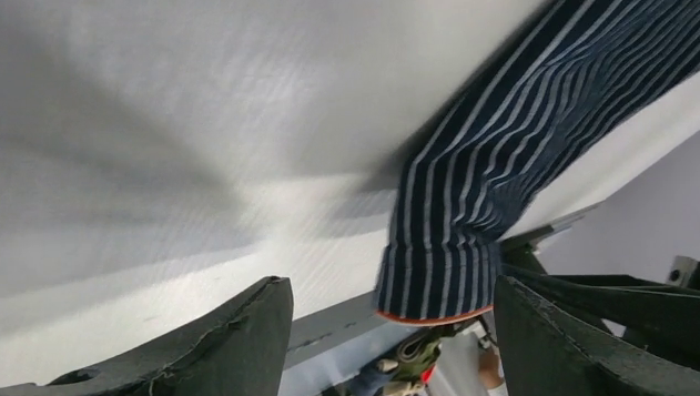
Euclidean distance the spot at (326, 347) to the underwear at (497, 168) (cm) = 30.2
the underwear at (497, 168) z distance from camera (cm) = 16.2
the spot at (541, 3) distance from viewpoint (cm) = 13.0
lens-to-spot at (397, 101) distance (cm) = 13.4
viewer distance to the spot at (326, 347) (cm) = 41.9
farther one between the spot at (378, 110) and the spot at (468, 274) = spot at (468, 274)
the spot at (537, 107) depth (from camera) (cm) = 15.2
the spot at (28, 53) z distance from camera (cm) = 7.3
